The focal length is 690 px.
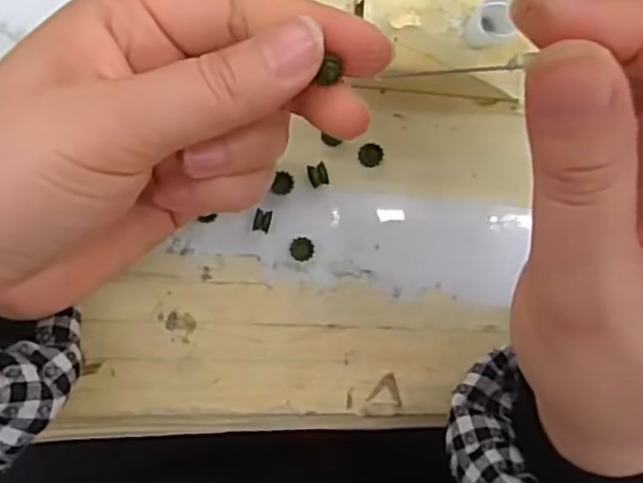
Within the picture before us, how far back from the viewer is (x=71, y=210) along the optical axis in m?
0.16

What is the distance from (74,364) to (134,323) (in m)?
0.06

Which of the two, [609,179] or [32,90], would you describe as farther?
[32,90]

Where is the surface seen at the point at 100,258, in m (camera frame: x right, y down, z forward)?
(-0.063, 0.005, 0.194)

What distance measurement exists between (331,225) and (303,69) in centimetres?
9.6

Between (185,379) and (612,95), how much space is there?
0.587 ft

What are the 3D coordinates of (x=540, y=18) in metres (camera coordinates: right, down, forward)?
(0.041, -0.042, 0.133)

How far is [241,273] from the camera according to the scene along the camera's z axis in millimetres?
254

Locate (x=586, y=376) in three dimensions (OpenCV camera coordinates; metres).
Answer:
(0.061, 0.031, 0.160)

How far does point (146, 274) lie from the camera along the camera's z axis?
249mm

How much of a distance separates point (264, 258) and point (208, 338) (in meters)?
0.04

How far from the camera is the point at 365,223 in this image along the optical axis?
0.26 m

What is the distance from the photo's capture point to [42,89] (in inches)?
6.45

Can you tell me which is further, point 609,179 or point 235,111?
point 235,111

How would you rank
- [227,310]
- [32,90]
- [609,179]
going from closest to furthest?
[609,179] → [32,90] → [227,310]

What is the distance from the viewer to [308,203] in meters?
0.26

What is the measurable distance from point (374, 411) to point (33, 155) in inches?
6.34

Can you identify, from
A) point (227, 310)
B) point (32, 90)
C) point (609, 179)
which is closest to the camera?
point (609, 179)

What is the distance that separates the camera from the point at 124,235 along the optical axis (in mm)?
198

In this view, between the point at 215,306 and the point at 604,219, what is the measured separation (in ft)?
0.50

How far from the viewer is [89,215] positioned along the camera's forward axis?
16.8 cm

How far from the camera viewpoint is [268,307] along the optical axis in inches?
10.07
